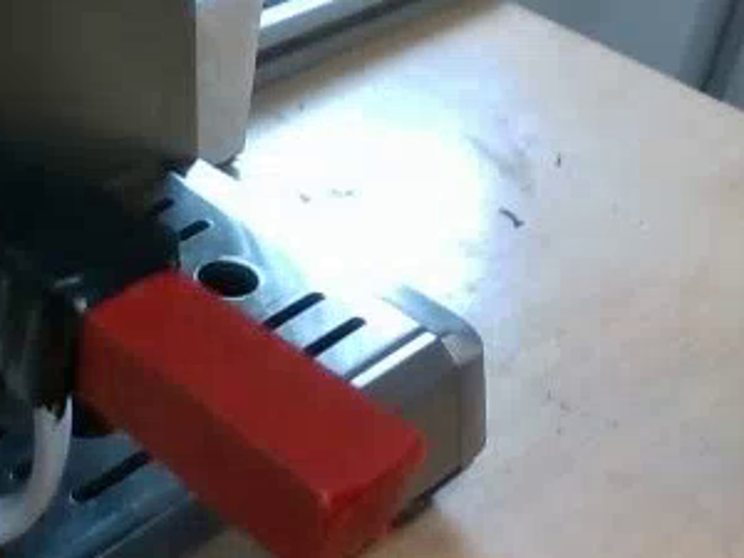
**Question:** To grasp the red-ended handle located at <276, 442>, what opening width is needed?
**Answer:** 0.023 m

**Question:** distance camera the red-ended handle located at <276, 442>
**Answer:** 0.188 m

**Question:** What's the overall length of the red-ended handle located at <276, 442>?
**Answer:** 0.048 m

